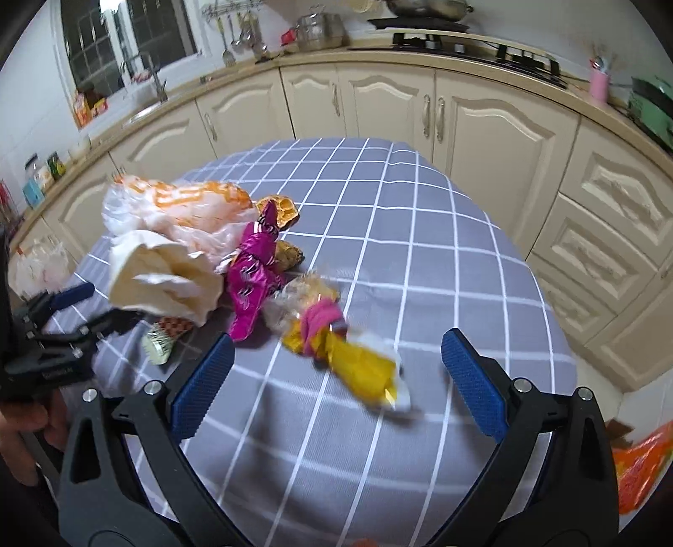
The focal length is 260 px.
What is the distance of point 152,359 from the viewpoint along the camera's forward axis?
0.469 ft

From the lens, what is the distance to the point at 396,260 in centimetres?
17.5

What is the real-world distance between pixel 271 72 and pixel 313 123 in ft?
1.164

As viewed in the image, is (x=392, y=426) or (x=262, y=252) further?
(x=262, y=252)

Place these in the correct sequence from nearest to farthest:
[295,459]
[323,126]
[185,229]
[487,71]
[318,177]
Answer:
[295,459] → [185,229] → [318,177] → [487,71] → [323,126]

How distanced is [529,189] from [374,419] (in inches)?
28.19

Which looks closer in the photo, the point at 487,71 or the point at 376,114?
the point at 487,71

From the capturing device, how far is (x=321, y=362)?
136mm

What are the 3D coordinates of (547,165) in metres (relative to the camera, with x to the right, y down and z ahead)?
(0.525, -0.238, 0.461)

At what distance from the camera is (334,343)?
106 mm

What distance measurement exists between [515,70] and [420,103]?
1.040 ft

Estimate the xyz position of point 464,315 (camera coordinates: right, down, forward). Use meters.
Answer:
(0.075, 0.033, 0.140)

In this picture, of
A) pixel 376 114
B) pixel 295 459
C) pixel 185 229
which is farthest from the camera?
pixel 376 114

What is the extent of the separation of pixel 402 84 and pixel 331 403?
82.9 cm

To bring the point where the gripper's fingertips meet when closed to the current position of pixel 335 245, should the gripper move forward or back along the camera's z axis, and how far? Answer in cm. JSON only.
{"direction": "forward", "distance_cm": 6.4}

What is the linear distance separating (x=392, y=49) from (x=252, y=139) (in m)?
0.776

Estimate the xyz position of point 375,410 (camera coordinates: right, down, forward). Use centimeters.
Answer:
(1.9, 7.6, 11.4)

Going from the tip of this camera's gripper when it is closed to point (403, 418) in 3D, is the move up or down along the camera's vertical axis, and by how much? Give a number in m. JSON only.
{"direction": "down", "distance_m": 0.042}

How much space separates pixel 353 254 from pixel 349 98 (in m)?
0.880

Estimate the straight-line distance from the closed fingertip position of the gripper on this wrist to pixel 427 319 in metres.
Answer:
0.053

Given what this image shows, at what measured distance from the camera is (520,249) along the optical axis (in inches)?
26.68

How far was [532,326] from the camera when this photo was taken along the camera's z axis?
12.5 centimetres

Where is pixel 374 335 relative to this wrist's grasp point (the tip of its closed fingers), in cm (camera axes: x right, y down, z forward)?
(2.0, 0.6, 1.3)

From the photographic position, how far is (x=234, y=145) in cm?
107.2

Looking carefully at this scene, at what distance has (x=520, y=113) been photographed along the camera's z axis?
43.7 centimetres

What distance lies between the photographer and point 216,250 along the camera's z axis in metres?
0.149

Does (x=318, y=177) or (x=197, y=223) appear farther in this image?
(x=318, y=177)
